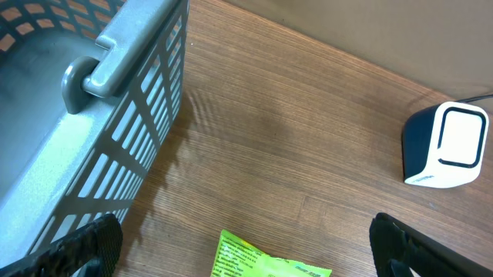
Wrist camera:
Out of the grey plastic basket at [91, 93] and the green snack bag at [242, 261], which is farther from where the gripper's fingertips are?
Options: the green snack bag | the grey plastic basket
the green snack bag
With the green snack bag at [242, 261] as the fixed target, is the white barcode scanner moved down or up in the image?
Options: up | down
down
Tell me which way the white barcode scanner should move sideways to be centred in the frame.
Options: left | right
left
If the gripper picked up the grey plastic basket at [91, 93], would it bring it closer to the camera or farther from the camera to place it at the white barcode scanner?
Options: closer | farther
farther
